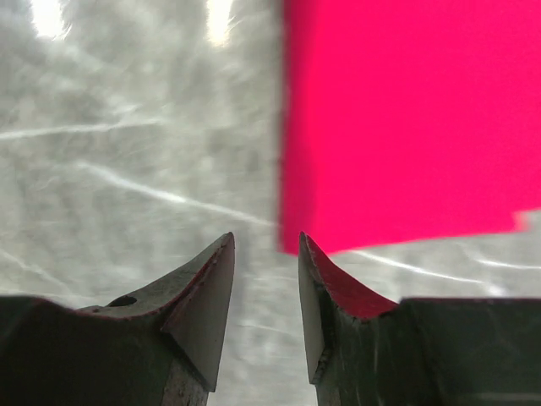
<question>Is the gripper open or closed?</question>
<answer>Open</answer>
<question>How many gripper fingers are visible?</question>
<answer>Two fingers</answer>
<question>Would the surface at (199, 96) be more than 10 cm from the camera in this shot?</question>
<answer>Yes</answer>
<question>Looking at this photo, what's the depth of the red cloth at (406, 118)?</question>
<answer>21.6 cm</answer>
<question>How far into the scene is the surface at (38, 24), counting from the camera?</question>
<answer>14.6 cm</answer>
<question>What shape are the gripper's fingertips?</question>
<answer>They taper to narrow, pointed tips.</answer>
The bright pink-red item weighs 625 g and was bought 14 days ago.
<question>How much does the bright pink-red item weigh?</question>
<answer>625 g</answer>
